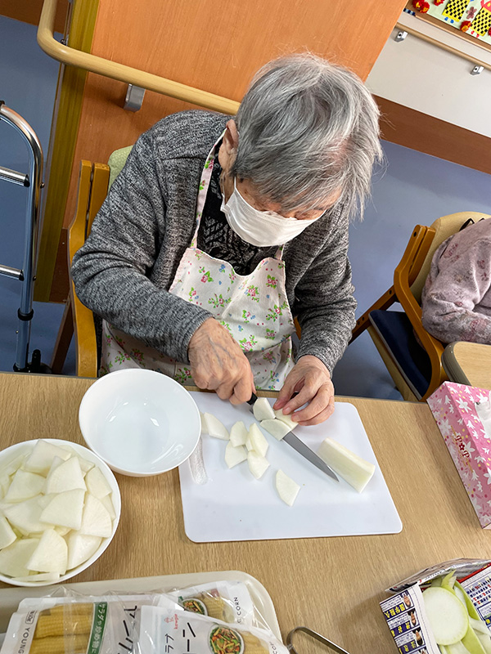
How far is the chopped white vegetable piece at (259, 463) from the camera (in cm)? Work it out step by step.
Opposite edges: (256, 451), (256, 479)
Real size ≈ 5.1 cm
Size in pixels = 479 − 451 = 28 px
Focal length ≈ 470 px
Depth = focal length × real size ÷ size in pixels = 470 × 5.1 ÷ 28 = 85.6 cm
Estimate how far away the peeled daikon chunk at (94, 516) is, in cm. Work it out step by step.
Opposite edges: (89, 494), (89, 535)
Real size ≈ 5.5 cm
Size in pixels = 535 − 494 = 41 px
Depth = focal length × real size ÷ size in pixels = 470 × 5.5 ÷ 41 = 63.0 cm
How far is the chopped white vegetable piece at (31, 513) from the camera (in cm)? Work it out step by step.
Opposite edges: (7, 519), (42, 505)
Real size ≈ 4.7 cm
Size in pixels = √((42 − 7)² + (519 − 505)²) = 38 px
Depth = focal length × real size ÷ size in pixels = 470 × 4.7 ÷ 38 = 58.1 cm
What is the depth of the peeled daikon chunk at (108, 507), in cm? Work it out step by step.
Opposite edges: (103, 497), (115, 518)
Real size ≈ 3.3 cm
Size in pixels = √((115 − 103)² + (518 − 497)²) = 24 px
Depth = focal length × real size ÷ size in pixels = 470 × 3.3 ÷ 24 = 64.6 cm
